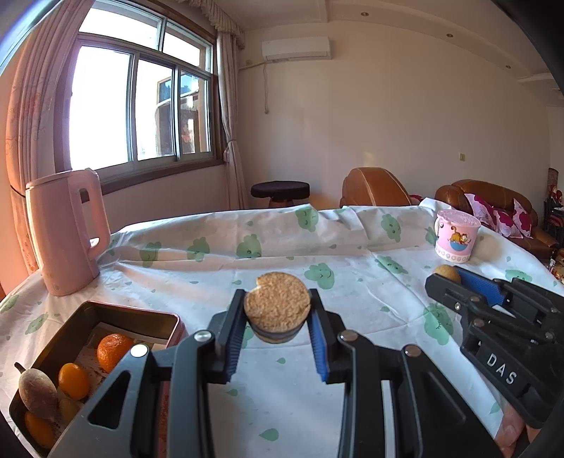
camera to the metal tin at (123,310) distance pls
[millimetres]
roughly 179 millimetres
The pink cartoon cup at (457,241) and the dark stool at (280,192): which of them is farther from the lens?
the dark stool
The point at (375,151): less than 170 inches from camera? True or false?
true
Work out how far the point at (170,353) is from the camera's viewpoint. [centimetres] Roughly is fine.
roughly 7 centimetres
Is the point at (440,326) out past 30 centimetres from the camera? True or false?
false
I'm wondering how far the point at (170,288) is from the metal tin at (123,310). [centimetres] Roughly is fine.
roughly 10 centimetres
